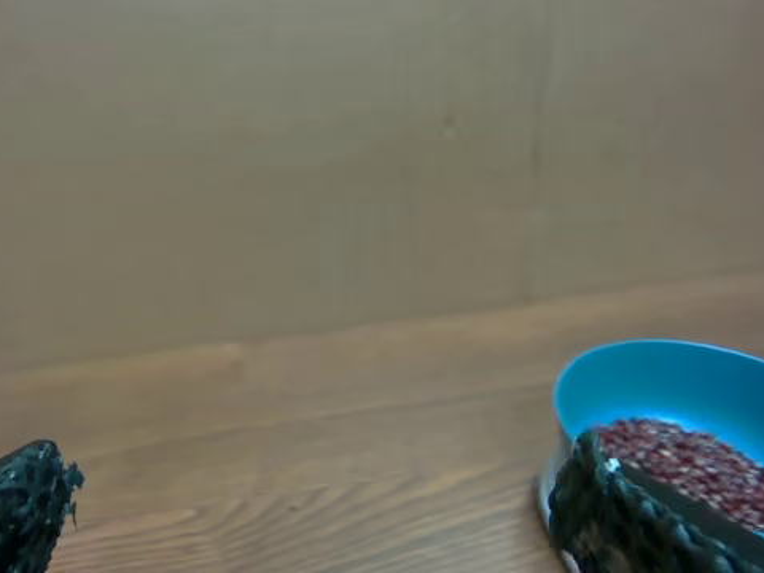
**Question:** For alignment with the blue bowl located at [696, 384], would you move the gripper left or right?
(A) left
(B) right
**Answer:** B

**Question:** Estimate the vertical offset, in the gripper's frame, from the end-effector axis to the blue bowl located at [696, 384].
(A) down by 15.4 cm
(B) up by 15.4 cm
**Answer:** A

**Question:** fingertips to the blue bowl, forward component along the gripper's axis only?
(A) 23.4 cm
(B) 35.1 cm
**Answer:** A

